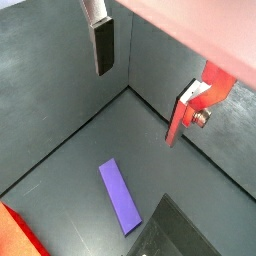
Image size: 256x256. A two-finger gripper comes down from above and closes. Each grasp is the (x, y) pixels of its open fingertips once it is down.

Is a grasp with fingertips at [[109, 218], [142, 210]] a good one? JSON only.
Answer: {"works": true}

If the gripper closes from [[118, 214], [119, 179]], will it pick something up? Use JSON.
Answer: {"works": false, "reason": "too_narrow"}

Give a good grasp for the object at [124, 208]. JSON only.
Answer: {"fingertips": [[105, 206], [131, 186]]}

